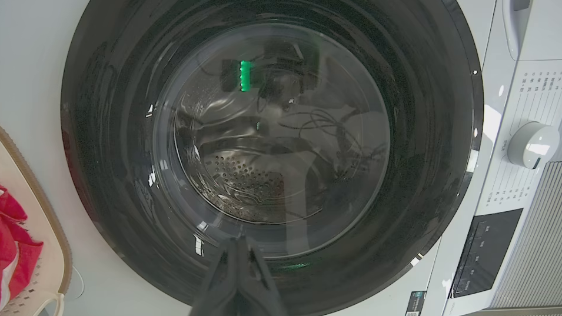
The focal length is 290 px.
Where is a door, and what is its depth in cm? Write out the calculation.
Location: (116, 165)
Opposite edges: (73, 154), (469, 154)
Apparent size = 469 - 73 = 396 px
Physical size ≈ 41.8 cm
Distance = focal length * physical size / apparent size = 290 * 41.8 / 396 = 30.6 cm
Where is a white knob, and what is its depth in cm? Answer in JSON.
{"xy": [532, 144], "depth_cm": 29.6}
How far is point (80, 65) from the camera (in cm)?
27.4
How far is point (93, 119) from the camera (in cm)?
29.8
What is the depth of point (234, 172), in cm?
37.2
